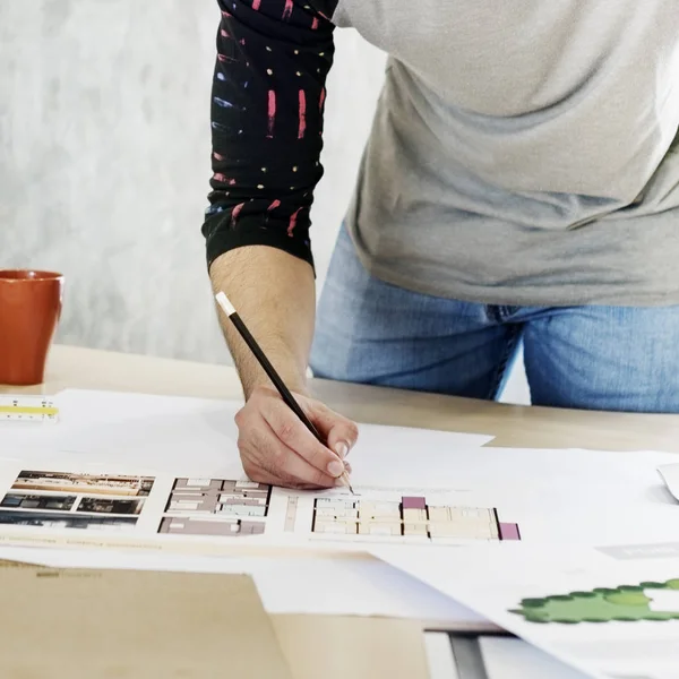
<question>How long is the pencil in reality?</question>
<answer>17.5 centimeters</answer>
<question>Tell me the width of the pencil in the real world.</question>
<answer>0.6 centimeters</answer>
<question>Please tell me the depth of the pencil as seen from the camera.</question>
<answer>108.8 centimeters</answer>
